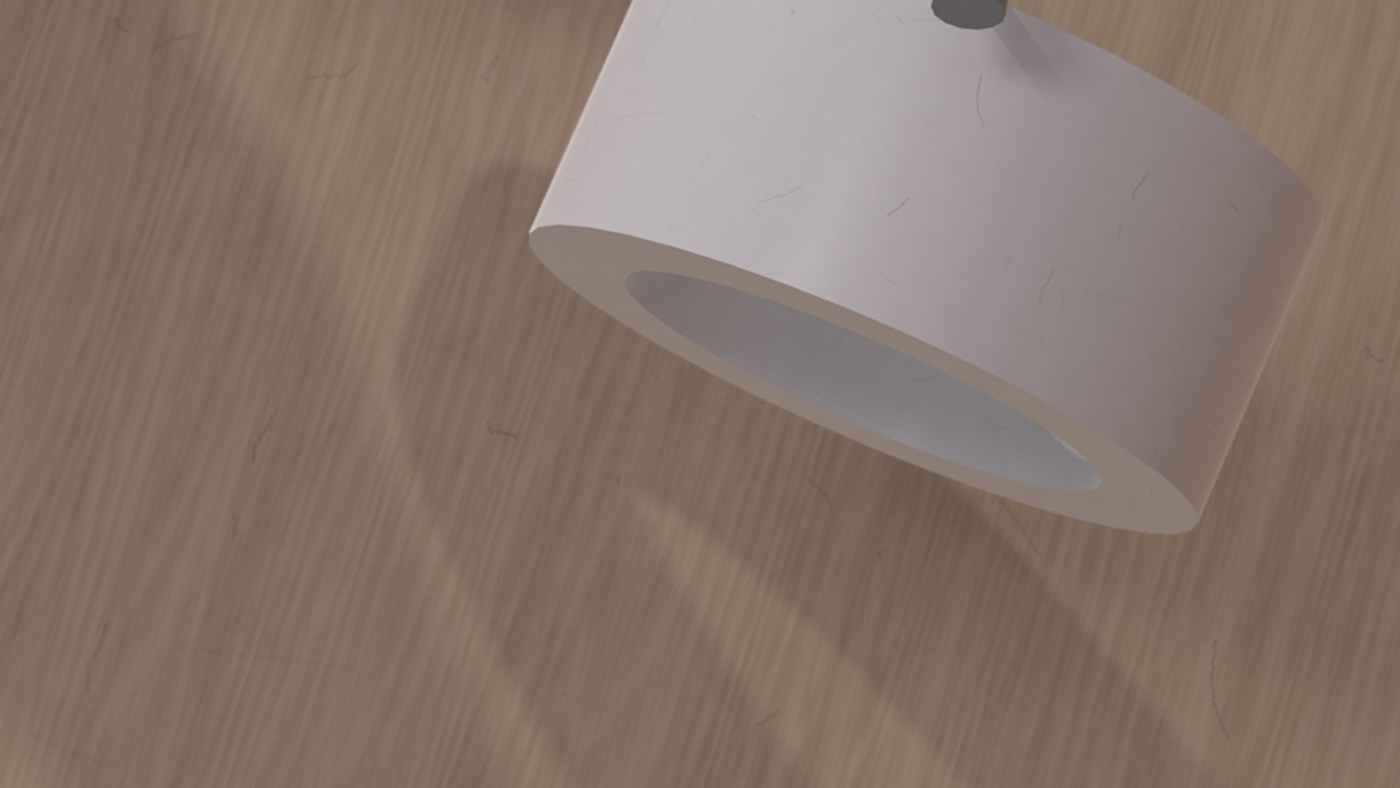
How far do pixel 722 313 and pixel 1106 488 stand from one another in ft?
0.229

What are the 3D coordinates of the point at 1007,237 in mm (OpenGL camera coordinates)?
(42, 22, -797)

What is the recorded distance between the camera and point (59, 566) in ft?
3.251

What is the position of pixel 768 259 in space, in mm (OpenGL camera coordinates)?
(9, 19, -798)

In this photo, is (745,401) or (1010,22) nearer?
(1010,22)

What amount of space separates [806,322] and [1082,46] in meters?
0.098

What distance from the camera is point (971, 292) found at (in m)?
0.796

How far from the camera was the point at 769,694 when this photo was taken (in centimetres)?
97.1

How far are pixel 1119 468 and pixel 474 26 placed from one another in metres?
0.217

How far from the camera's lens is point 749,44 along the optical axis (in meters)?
0.811

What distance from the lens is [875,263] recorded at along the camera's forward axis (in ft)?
2.609

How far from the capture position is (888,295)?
79.4cm

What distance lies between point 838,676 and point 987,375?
0.180 m

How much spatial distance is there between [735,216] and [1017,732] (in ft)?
0.619

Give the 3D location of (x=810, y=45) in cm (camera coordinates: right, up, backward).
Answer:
(1.5, 4.9, -80.6)

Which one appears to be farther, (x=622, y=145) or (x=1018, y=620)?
(x=1018, y=620)

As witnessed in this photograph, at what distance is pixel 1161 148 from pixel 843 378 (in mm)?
95

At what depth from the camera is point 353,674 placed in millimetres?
981

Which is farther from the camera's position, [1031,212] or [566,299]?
[566,299]

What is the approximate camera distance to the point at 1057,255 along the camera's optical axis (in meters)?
0.799

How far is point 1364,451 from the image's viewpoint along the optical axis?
0.968 meters
